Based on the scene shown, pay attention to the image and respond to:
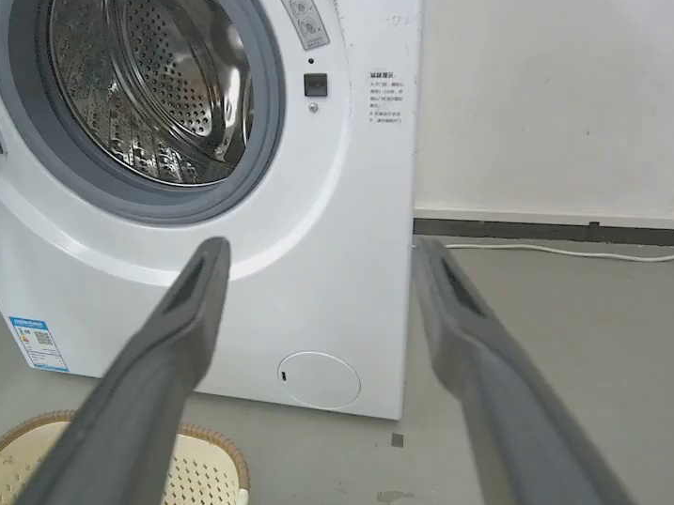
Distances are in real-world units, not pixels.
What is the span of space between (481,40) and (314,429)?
0.74 m

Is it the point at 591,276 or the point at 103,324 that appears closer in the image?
the point at 103,324

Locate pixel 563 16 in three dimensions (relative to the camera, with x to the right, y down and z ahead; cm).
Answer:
(40.3, -42.2, 81.2)

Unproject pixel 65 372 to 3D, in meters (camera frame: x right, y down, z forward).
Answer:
(-0.443, 0.196, 0.732)

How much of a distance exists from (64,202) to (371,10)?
1.456 ft

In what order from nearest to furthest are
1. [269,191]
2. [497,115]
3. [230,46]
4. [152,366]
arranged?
[152,366], [269,191], [230,46], [497,115]

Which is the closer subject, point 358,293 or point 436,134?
point 358,293

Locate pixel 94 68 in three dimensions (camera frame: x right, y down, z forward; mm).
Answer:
(-340, -258, 608)

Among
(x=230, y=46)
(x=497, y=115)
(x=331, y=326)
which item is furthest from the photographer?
(x=497, y=115)

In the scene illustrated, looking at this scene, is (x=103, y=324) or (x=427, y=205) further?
(x=427, y=205)

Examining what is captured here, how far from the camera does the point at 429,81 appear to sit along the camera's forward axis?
909 millimetres

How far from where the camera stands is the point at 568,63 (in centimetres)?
85.4

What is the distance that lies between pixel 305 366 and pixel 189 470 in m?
0.18

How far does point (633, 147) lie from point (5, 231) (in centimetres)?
109.3

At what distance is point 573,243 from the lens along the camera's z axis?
3.397 feet

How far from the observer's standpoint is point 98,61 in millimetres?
610

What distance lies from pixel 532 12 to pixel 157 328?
3.079 feet

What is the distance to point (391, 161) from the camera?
1.452 ft

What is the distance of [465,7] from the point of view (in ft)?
2.71

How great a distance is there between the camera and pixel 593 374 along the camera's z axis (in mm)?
748

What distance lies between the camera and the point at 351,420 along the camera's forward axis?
0.69 m

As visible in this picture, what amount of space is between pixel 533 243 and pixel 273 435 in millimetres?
702

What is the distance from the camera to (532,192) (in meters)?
1.00
